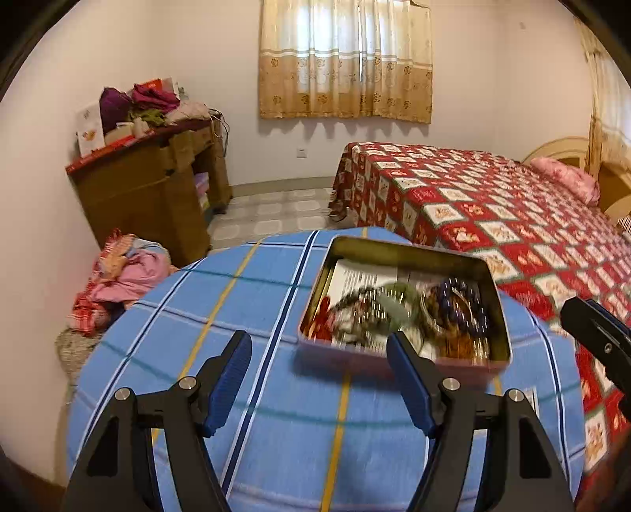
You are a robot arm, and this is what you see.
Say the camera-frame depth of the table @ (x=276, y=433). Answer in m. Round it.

About 0.17 meters.

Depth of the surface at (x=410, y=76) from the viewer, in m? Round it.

I'd say 1.46 meters.

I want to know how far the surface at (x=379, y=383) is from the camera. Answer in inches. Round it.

8 inches, roughly.

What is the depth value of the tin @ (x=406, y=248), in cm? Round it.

Depth: 28 centimeters.

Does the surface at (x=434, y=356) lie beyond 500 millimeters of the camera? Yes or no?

no

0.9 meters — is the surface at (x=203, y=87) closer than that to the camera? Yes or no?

no

